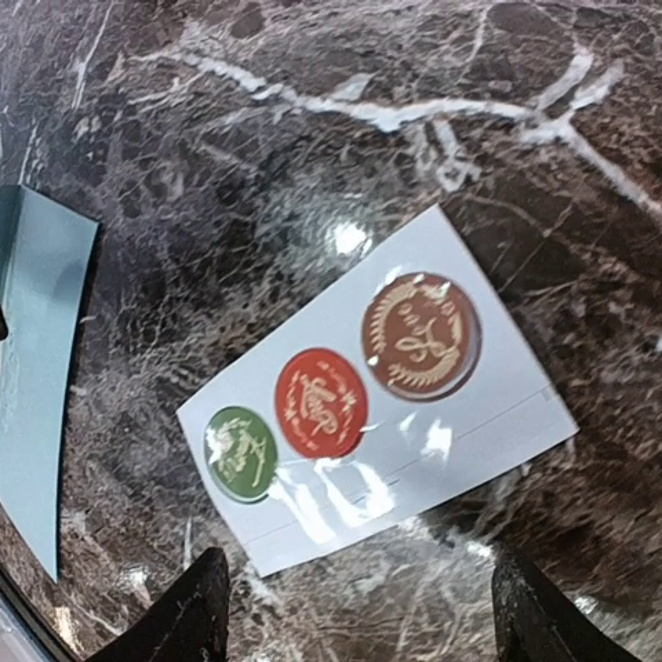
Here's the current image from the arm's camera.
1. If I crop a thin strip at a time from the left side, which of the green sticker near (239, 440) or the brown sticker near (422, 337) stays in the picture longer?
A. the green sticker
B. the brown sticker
B
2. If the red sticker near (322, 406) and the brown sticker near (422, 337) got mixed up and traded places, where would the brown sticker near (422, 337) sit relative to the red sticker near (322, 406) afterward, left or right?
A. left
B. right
A
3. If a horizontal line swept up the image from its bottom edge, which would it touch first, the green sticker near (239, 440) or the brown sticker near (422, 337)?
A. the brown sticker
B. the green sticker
B
